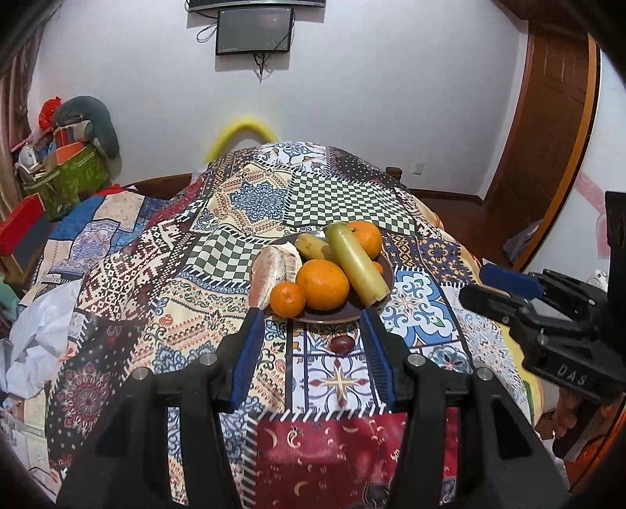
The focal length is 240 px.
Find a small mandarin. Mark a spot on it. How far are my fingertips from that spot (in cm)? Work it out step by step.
Where the fingertips would meet: pixel (313, 315), depth ~ 13.1 cm
Small mandarin: pixel (287, 299), depth ~ 23.5 cm
Forward = object depth - fingertip depth = 23.5 - 13.1 = 10.4 cm
Right of the fingertips ~ -2.6 cm
Down from the fingertips ~ 1.1 cm
Distance = sqrt(forward**2 + right**2 + down**2) = sqrt(10.4**2 + (-2.6)**2 + 1.1**2) = 10.8 cm
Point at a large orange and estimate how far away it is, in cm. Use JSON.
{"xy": [322, 284], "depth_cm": 25.4}
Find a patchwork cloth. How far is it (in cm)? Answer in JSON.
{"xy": [196, 274], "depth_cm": 28.5}
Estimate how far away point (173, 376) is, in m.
0.07
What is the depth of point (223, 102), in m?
1.11
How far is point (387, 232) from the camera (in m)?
0.44
